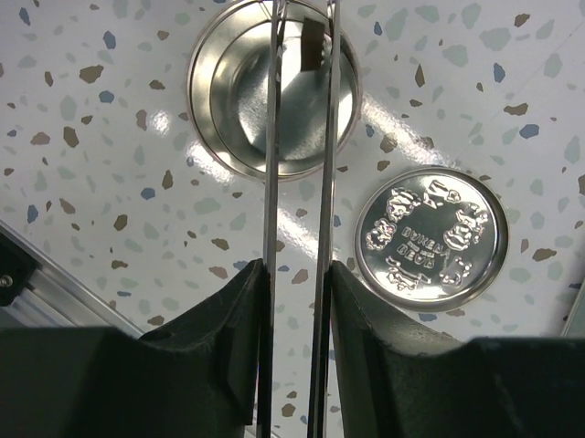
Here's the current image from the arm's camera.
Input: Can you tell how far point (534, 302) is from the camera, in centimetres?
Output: ~34.0 cm
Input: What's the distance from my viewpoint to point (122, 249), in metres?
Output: ~0.380 m
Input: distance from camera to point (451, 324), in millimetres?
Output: ~355 mm
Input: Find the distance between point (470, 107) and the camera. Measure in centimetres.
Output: ~30.9 cm
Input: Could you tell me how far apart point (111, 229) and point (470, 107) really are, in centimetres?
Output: ~36.9 cm
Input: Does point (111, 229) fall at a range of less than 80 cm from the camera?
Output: yes
